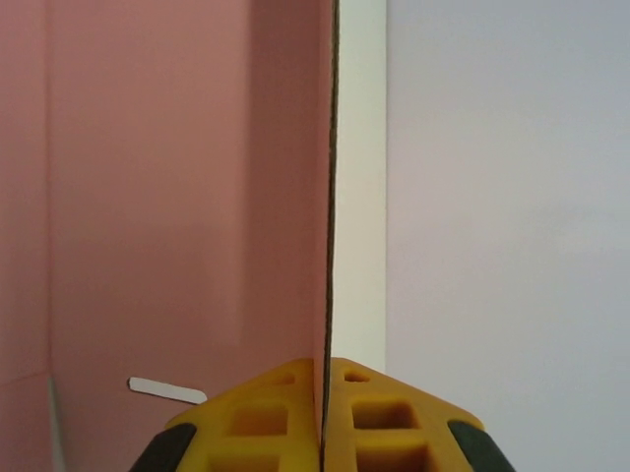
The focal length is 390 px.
**Question:** Quick one: the spot at x=248, y=405 or the spot at x=379, y=71, which is farther out from the camera? Answer in a sentence.
**Answer:** Of the spot at x=379, y=71 and the spot at x=248, y=405, the one with the larger depth is the spot at x=379, y=71.

**Question:** Distance of the spot at x=434, y=18 from the lens? Answer in a sentence.
**Answer:** The distance from the camera to the spot at x=434, y=18 is 17.1 inches.

**Question:** How far off is the spot at x=433, y=225 from whoever took this picture? Answer in a sentence.
**Answer:** From where the picture was taken, the spot at x=433, y=225 is about 17.1 inches away.

**Question:** Tell me the distance from the viewpoint to the spot at x=553, y=160. Answer in a sentence.
**Answer:** In camera coordinates, the spot at x=553, y=160 has a depth of 15.2 inches.

**Question:** Compute the depth of the spot at x=500, y=125 in camera coordinates. Answer in a sentence.
**Answer:** The range from the camera to the spot at x=500, y=125 is 16.0 inches.

**Question:** What is the true 3D distance from the spot at x=500, y=125 to the spot at x=434, y=18? Answer in a sentence.
**Answer:** distance from the spot at x=500, y=125 to the spot at x=434, y=18 is roughly 5.8 inches

**Question:** From this vantage point, how far off is the spot at x=482, y=365? Answer in a sentence.
**Answer:** The distance between the camera and the spot at x=482, y=365 comes out to 16.0 inches.

